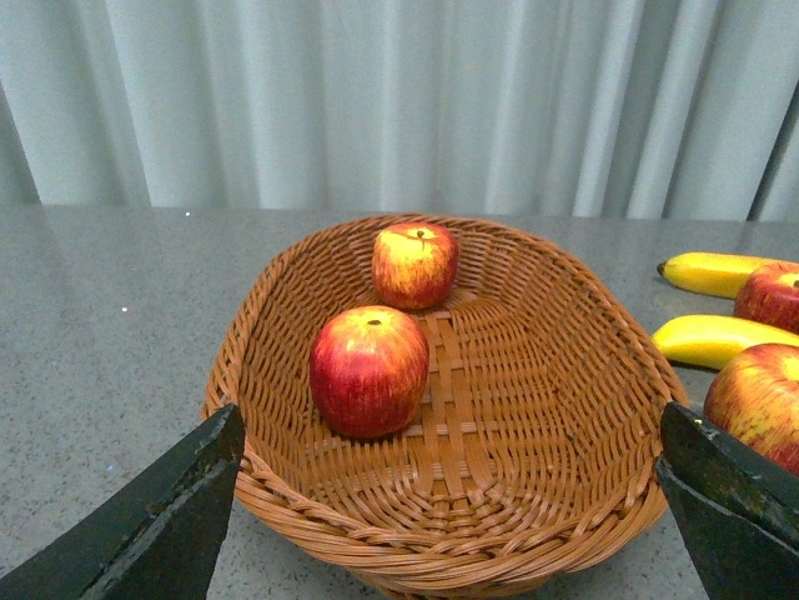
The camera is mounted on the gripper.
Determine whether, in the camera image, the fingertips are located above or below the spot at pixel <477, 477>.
above

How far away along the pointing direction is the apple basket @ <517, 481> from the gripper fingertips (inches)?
4.0 inches

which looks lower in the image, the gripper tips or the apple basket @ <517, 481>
the apple basket @ <517, 481>

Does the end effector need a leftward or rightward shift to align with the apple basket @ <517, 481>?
right

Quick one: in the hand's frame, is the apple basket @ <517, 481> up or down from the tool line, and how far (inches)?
down 5.5 inches

